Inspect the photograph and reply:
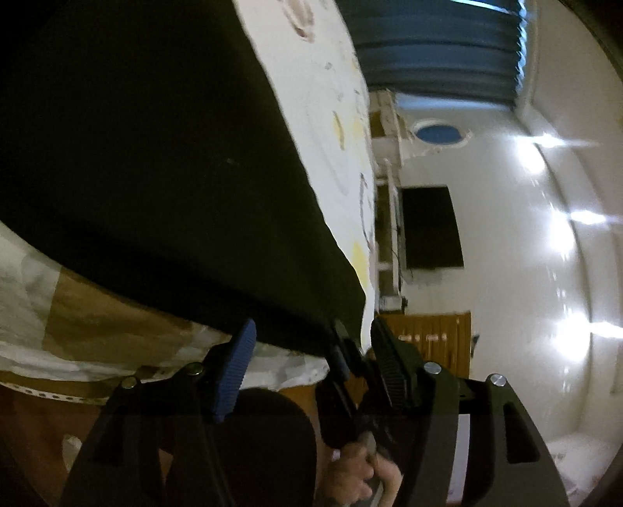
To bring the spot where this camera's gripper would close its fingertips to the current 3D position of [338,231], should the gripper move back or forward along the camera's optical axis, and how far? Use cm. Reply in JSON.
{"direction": "forward", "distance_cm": 30.9}

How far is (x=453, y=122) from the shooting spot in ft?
7.922

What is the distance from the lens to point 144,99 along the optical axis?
7.2 centimetres

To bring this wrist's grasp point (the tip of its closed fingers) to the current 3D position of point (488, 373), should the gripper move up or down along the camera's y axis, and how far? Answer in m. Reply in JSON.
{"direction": "down", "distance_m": 0.921}

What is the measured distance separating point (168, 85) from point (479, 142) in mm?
3339

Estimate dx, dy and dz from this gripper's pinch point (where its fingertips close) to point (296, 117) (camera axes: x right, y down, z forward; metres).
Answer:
(-0.023, -0.223, 0.144)

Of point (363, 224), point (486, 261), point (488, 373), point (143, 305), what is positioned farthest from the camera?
point (486, 261)

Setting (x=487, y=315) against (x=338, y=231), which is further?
(x=487, y=315)

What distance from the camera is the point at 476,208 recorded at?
1978 mm

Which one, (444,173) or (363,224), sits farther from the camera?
(444,173)

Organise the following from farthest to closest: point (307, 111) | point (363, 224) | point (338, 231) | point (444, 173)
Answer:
point (444, 173), point (363, 224), point (338, 231), point (307, 111)

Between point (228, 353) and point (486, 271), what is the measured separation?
232.2 centimetres

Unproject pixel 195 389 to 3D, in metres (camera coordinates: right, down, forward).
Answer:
(-0.039, 0.042, 0.063)

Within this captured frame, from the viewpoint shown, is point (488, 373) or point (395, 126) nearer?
point (488, 373)

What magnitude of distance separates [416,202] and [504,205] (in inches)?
42.73

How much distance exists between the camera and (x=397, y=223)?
197.3 cm

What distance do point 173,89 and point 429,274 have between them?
215.7cm

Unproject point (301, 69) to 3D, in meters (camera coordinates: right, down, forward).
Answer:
(-0.020, -0.306, 0.293)

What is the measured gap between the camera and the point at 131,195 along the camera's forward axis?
0.254 feet

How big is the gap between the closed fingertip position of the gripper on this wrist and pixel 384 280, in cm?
181.2

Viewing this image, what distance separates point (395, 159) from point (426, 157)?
44.5cm

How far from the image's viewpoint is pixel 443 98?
243.1 centimetres

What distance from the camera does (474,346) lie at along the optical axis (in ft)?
5.231

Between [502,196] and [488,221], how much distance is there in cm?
42.9

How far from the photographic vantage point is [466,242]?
1914 millimetres

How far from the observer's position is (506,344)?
1.479 meters

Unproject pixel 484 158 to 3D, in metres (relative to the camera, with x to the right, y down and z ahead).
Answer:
(2.030, -1.215, 2.116)
